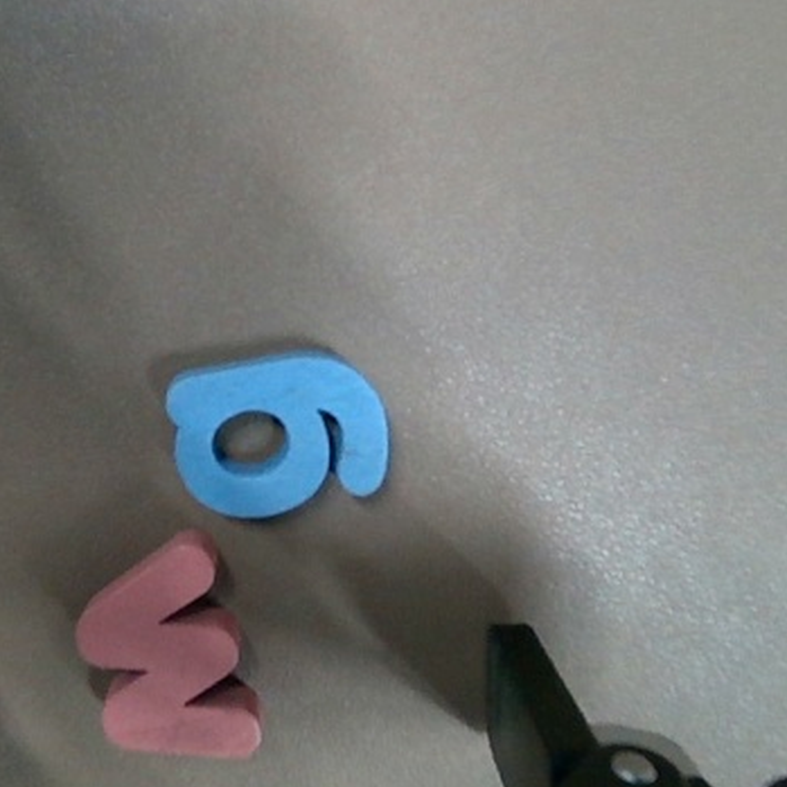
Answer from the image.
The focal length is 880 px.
Q1. What is the true length of the red letter at pixel (172,677), not its size in pixels?
A1. 1.3 inches.

Q2. i need the depth for the red letter at pixel (172,677)
A2. 5.4 inches.

Q3. Work out how far the blue letter at pixel (278,431) is from the camera's viewpoint.
A3. 5.5 inches.

